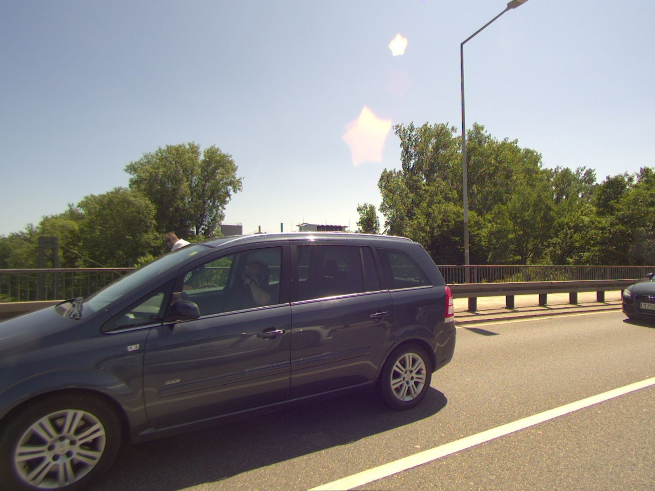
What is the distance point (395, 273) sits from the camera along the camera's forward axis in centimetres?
383

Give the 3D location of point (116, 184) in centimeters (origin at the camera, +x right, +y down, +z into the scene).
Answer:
(-3918, -1096, 7785)

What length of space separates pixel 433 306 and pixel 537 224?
4461 centimetres

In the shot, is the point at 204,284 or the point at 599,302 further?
the point at 599,302

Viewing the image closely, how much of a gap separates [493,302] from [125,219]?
78906 mm

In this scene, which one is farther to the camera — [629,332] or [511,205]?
[511,205]

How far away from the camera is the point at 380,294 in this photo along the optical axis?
3743 millimetres

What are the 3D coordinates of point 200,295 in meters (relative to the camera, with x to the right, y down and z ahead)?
(-0.91, 0.35, 2.98)

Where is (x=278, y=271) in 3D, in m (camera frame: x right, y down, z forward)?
(-0.55, 0.29, 4.63)

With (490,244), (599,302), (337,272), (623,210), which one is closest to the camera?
(337,272)

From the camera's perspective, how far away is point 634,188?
26.7 m

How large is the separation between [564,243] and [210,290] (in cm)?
4148

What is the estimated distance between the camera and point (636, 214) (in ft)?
104

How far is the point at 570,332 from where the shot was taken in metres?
7.22

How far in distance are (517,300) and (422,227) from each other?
3926 cm

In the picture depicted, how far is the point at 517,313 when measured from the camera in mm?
9077

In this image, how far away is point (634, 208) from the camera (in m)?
26.6

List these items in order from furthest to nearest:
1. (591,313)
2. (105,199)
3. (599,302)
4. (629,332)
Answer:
(105,199)
(599,302)
(591,313)
(629,332)

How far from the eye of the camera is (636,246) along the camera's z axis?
26.1m

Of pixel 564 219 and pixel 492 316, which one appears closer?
pixel 492 316

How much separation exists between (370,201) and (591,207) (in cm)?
2189

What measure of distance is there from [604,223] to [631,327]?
98.2ft

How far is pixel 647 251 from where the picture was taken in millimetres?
25463
